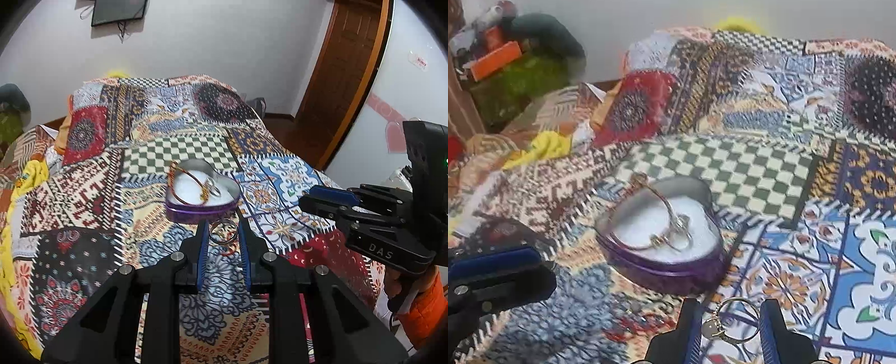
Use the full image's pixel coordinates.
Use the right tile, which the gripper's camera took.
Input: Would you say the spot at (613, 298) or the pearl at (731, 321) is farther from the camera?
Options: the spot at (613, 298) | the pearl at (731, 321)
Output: the spot at (613, 298)
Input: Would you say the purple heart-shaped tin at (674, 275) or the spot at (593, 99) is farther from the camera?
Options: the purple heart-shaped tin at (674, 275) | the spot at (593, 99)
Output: the spot at (593, 99)
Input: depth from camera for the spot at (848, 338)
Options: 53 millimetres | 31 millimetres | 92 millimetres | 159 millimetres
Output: 159 millimetres
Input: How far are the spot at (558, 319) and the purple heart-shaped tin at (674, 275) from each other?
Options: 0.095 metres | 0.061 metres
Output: 0.095 metres
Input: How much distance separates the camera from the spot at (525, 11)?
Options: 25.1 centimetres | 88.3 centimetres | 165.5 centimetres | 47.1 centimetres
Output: 165.5 centimetres
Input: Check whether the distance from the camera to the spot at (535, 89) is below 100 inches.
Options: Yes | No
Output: Yes
